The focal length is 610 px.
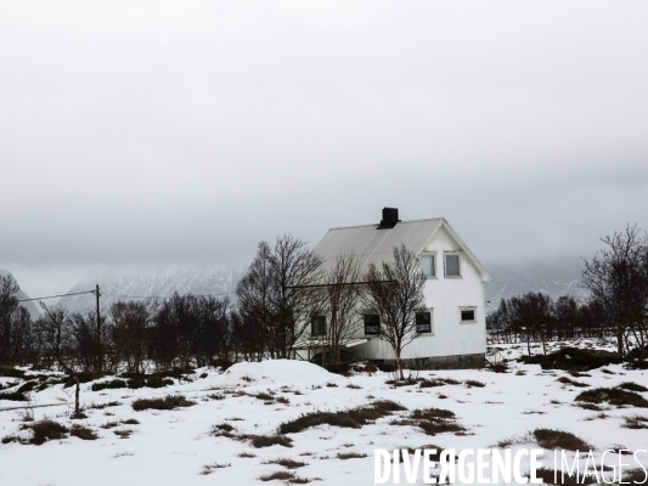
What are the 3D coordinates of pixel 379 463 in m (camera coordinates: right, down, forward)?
(0.77, 3.02, 8.36)

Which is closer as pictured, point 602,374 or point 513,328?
point 602,374

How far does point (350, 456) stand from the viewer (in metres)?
9.05

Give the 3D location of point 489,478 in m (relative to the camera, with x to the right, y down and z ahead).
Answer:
(2.00, 2.85, 7.39)

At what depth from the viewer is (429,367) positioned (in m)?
36.3

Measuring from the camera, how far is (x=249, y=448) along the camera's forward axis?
10.2 metres

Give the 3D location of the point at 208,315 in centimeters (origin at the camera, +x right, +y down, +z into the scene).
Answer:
(-1164, 730, 6163)

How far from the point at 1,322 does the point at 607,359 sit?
5469 centimetres

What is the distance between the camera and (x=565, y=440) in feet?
30.3

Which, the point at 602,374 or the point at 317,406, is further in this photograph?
the point at 602,374

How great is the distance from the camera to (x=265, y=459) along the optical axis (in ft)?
29.9

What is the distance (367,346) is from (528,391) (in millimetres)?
17863

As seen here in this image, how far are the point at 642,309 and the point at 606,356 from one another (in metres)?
8.27

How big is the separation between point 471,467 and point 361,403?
7.76 m

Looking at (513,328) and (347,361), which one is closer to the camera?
(347,361)

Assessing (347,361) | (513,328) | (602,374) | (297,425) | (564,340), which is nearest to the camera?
(297,425)

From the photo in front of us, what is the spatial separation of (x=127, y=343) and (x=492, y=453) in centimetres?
4799

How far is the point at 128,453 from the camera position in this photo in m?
10.1

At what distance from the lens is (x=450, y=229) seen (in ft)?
125

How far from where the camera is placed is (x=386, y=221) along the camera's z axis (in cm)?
4043

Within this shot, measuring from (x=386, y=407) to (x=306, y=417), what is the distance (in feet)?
8.85

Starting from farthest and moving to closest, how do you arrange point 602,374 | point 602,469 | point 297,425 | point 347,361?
point 347,361 → point 602,374 → point 297,425 → point 602,469

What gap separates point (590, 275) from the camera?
3542 cm
